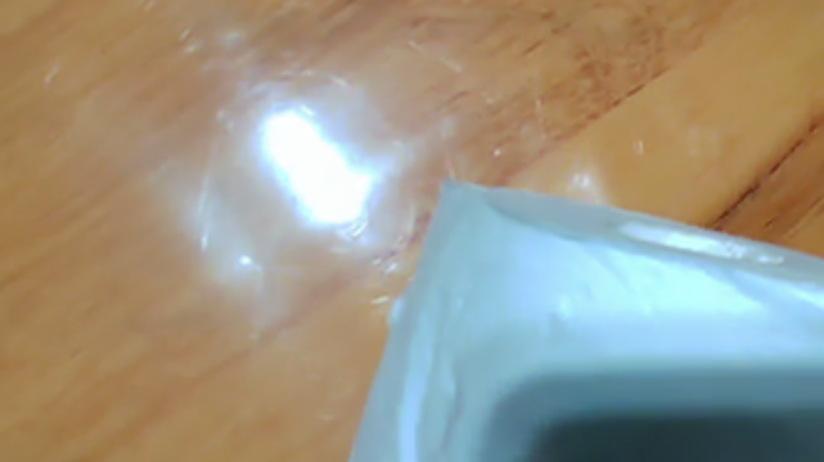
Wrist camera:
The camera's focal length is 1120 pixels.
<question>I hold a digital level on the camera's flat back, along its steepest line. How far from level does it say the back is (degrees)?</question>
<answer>3 degrees</answer>
